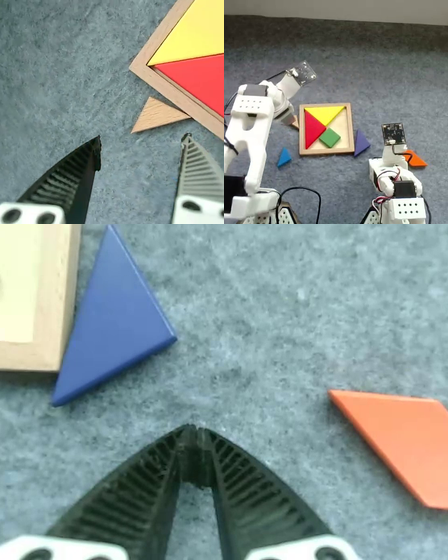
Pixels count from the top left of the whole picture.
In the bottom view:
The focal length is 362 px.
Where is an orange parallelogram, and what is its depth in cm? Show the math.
Location: (408, 443)
Endpoints: (384, 463), (447, 410)
Size in the image = √((447 - 384)² + (463 - 410)²) = 82 px
Actual size ≈ 2.7 cm
Distance from the camera = focal length · actual size / size in the image = 362 · 2.7 / 82 = 11.9 cm
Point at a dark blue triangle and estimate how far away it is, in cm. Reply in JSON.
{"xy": [110, 322], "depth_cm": 12.3}
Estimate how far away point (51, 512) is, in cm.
12.5
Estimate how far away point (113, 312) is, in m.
0.124
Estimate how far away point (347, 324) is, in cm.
13.4
